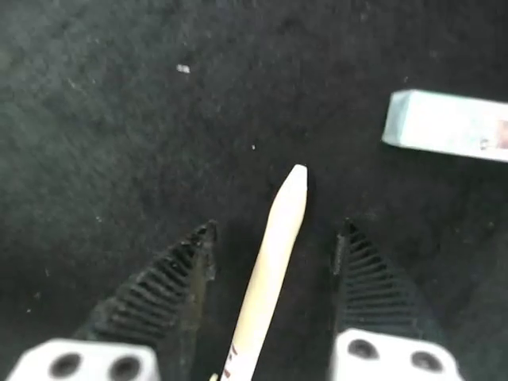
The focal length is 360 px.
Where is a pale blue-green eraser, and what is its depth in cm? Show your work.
Pixel: (444, 126)
Edges: (444, 153), (452, 95)
Apparent size = √((452 − 444)² + (153 − 95)²) = 59 px
Physical size ≈ 1.8 cm
Distance = focal length × physical size ÷ apparent size = 360 × 1.8 ÷ 59 = 11.0 cm
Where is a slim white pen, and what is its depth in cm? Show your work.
Pixel: (290, 194)
Edges: (253, 270), (283, 279)
Apparent size = √((283 − 253)² + (279 − 270)²) = 31 px
Physical size ≈ 1.2 cm
Distance = focal length × physical size ÷ apparent size = 360 × 1.2 ÷ 31 = 13.9 cm
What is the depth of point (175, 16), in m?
0.12
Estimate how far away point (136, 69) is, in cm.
12.8
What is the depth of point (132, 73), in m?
0.13
